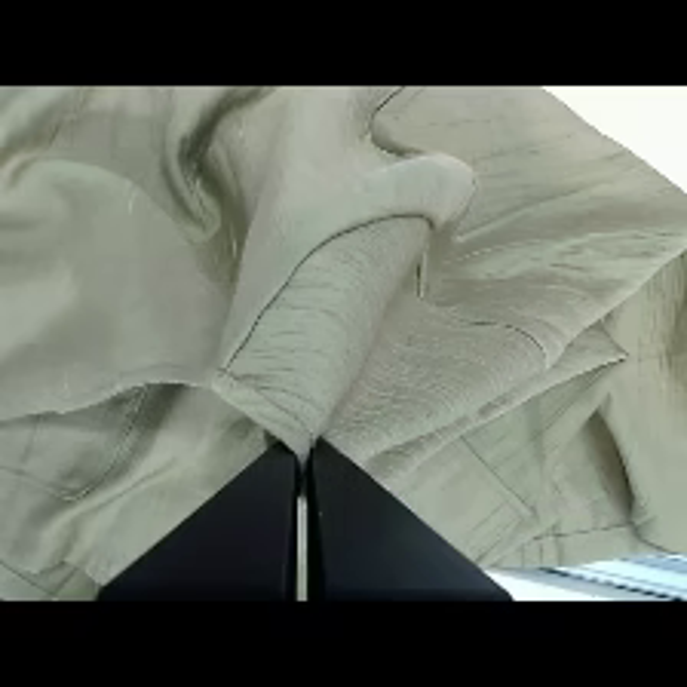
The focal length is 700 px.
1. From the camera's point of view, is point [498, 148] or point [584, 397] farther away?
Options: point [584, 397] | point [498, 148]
point [584, 397]
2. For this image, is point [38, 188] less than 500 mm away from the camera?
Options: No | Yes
Yes
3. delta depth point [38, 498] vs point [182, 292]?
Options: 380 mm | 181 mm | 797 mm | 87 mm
87 mm
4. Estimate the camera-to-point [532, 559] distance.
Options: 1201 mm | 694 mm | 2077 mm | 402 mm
402 mm
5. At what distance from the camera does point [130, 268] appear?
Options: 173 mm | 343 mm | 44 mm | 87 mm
343 mm
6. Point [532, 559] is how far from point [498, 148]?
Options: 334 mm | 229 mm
229 mm
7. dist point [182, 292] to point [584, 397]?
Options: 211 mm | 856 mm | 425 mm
211 mm
